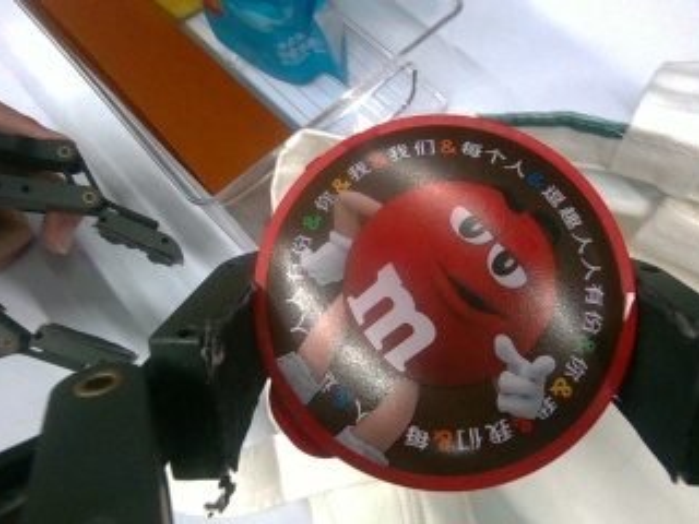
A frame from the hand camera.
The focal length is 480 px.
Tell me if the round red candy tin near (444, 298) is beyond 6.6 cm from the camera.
Yes.
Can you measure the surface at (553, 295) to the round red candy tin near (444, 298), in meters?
0.019 m.
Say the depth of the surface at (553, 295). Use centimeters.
8.1 cm.
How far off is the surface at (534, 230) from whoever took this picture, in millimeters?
83 mm.
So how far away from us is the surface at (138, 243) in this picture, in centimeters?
22.6 cm.
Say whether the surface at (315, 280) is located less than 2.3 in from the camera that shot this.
No.
